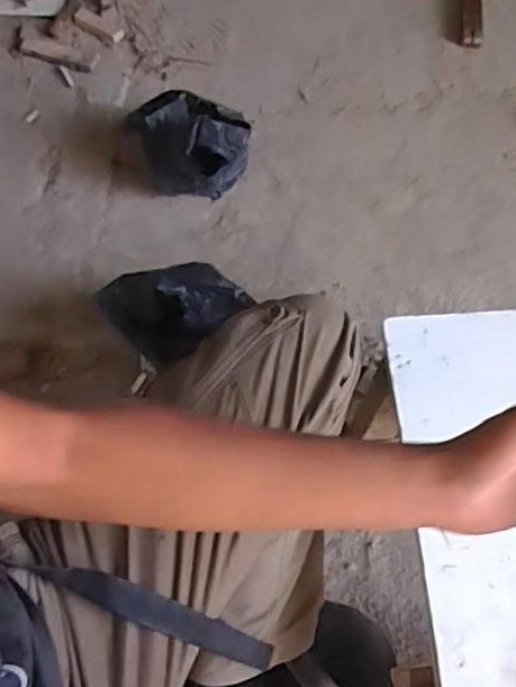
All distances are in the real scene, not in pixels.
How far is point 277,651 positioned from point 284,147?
2.710ft

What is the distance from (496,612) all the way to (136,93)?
1.021 metres

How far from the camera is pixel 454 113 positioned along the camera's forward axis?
1157 millimetres

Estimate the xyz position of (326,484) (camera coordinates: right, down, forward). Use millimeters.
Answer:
(45, 89, 399)

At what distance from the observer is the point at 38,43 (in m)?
1.225

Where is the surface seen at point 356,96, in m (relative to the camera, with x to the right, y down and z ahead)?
(0.185, -0.450, 1.163)

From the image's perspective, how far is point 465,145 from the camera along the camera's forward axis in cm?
112.0

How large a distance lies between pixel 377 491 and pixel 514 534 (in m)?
0.263

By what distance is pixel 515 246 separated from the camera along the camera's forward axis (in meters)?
1.012

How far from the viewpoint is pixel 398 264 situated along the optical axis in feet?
3.251

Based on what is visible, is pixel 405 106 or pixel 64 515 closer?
pixel 64 515

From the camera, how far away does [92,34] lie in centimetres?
123.4

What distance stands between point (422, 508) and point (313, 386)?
219mm

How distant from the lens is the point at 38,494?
0.396 meters

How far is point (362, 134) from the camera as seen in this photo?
1.142m

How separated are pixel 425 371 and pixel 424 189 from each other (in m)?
0.540

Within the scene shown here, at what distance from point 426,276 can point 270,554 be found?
542 millimetres

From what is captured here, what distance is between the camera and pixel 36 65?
120.5 cm

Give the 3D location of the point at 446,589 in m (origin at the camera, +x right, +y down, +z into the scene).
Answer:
(0.172, 0.222, 0.561)
